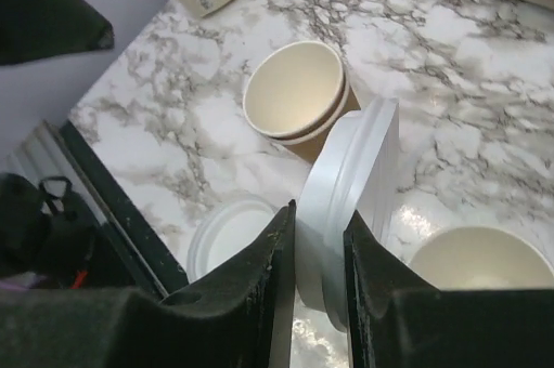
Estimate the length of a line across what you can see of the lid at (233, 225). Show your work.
Real span ≈ 8.6 cm
Endpoints: (188, 257), (267, 202)
Span in the image = √((267 − 188)² + (257 − 202)²) = 96 px
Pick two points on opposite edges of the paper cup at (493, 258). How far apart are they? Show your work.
Real span ≈ 7.1 cm
Endpoints: (412, 258), (545, 258)
Span in the image = 545 − 412 = 133 px
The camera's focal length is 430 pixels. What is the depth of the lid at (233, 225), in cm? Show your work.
Distance = focal length × real span / span in the image = 430 × 8.6 / 96 = 38.5 cm
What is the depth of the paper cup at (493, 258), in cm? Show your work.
Distance = focal length × real span / span in the image = 430 × 7.1 / 133 = 23.0 cm
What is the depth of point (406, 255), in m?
0.347
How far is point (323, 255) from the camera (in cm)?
12.0
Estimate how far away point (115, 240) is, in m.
0.490
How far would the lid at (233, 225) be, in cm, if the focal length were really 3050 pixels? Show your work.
Distance = focal length × real span / span in the image = 3050 × 8.6 / 96 = 273.2 cm
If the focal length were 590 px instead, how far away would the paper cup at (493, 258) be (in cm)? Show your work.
Distance = focal length × real span / span in the image = 590 × 7.1 / 133 = 31.5 cm
